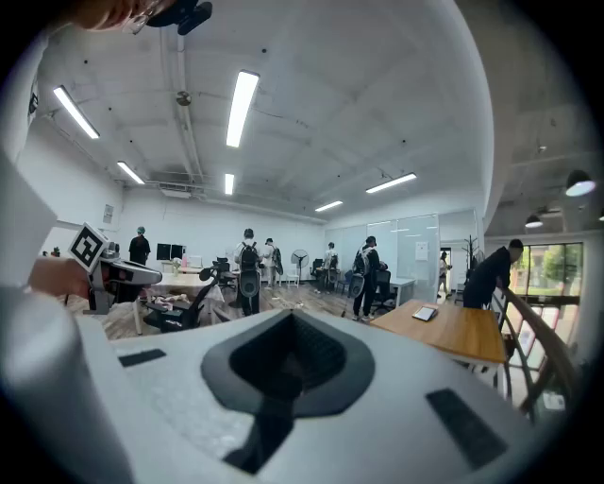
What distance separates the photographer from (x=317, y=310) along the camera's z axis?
3033mm

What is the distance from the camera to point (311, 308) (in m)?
3.130

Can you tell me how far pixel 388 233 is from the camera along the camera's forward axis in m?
3.715

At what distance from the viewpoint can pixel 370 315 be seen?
8.559ft

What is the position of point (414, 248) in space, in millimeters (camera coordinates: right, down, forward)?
(3028, 185, 3028)

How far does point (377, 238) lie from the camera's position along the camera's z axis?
3977 millimetres

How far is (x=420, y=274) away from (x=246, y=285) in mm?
3949

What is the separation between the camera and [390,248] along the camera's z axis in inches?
141.82

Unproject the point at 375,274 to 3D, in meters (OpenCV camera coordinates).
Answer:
(1.468, 0.629, 2.423)

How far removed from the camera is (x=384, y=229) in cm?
382.9

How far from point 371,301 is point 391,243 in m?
2.021

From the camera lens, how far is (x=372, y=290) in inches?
94.87

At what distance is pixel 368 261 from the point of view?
2.428 meters

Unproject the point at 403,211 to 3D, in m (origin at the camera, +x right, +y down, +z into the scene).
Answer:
(2.964, -0.822, 3.361)

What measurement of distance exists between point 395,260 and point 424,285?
97.9cm
